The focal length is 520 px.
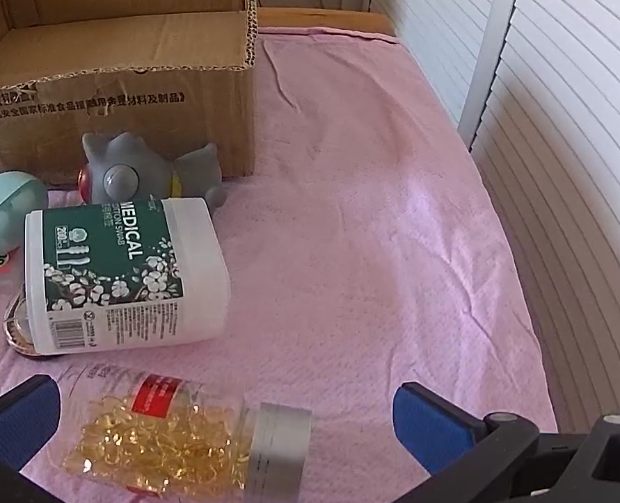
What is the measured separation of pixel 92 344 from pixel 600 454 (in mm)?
185

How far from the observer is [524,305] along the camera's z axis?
0.867ft

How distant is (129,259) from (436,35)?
0.85 m

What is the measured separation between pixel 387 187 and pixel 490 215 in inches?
2.65

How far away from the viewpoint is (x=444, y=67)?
868mm

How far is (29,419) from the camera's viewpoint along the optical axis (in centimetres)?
9.9

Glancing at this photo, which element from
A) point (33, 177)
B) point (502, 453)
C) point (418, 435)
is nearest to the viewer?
point (502, 453)

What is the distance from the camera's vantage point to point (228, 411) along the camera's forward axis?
17.2cm

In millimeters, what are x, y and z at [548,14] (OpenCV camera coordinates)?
(271, -257, 486)

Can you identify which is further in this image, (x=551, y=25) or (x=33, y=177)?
(x=551, y=25)

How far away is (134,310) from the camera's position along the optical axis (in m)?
0.19

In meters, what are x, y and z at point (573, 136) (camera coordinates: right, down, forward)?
(0.275, -0.118, 0.478)

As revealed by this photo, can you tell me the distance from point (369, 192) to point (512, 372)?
5.32 inches

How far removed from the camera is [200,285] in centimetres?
20.3

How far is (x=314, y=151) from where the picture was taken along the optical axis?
333mm

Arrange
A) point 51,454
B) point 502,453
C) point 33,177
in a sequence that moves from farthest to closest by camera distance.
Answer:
point 33,177
point 51,454
point 502,453

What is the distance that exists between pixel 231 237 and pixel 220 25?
246 mm

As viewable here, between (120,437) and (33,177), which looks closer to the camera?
(120,437)

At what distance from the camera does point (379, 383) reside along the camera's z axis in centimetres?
22.6

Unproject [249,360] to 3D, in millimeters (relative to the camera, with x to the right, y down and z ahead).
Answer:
(-27, 49, 228)

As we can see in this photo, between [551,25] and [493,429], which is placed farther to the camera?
[551,25]

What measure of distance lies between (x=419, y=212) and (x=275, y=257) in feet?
0.30

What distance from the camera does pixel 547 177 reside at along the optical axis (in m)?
0.54
